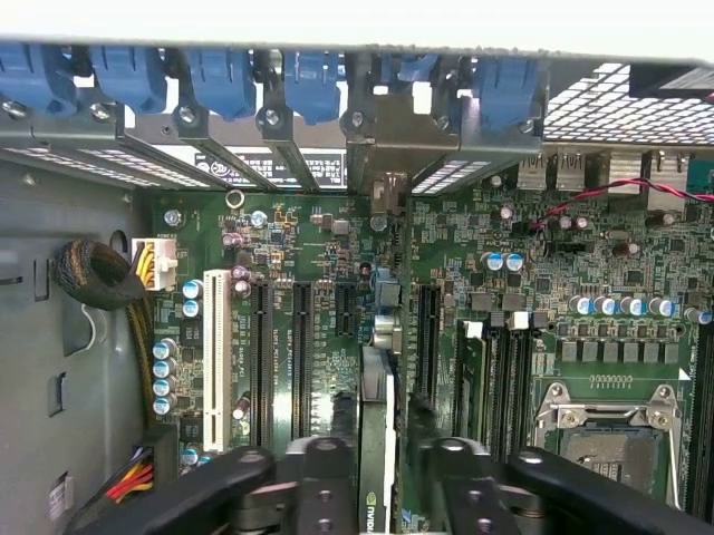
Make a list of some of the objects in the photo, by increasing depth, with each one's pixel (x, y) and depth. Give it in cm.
- blue plastic latch: [36, 77]; 9.0 cm
- blue plastic latch: [222, 79]; 9.0 cm
- blue plastic latch: [134, 77]; 9.1 cm
- blue plastic latch: [504, 87]; 9.2 cm
- blue plastic latch: [312, 91]; 9.3 cm
- white PCI slot: [216, 283]; 20.3 cm
- cylindrical capacitor: [192, 290]; 20.9 cm
- cylindrical capacitor: [490, 261]; 20.9 cm
- cylindrical capacitor: [162, 369]; 20.9 cm
- cylindrical capacitor: [165, 348]; 20.9 cm
- cylindrical capacitor: [162, 406]; 21.0 cm
- cylindrical capacitor: [623, 249]; 21.0 cm
- cylindrical capacitor: [605, 305]; 21.0 cm
- cylindrical capacitor: [661, 307]; 21.0 cm
- cylindrical capacitor: [630, 305]; 21.1 cm
- black RAM slot: [302, 292]; 21.3 cm
- cylindrical capacitor: [241, 408]; 21.4 cm
- black RAM slot: [428, 297]; 21.5 cm
- cylindrical capacitor: [693, 314]; 21.6 cm
- black expansion slot: [261, 347]; 21.6 cm

